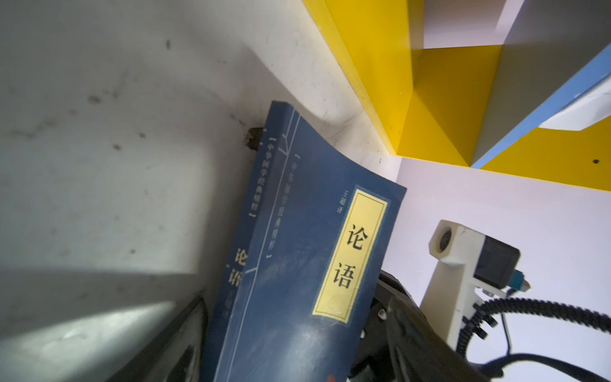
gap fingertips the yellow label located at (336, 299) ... 6 cm
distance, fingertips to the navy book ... 5 cm
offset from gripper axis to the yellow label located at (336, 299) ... 3 cm to the right; 4 cm down
